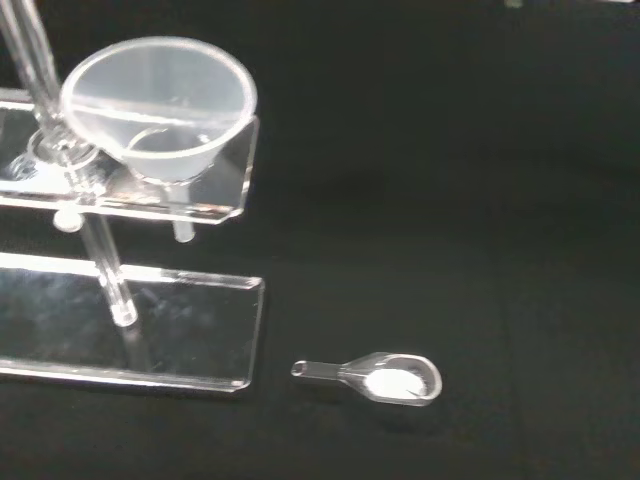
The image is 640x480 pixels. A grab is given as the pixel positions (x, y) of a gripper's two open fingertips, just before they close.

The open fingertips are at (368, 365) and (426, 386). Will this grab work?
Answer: No

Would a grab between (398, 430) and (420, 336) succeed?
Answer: Yes

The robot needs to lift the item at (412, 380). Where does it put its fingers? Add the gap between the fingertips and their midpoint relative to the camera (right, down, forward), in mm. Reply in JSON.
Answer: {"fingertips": [[396, 349], [397, 404]], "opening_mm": 44, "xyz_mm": [54, 99, 449]}

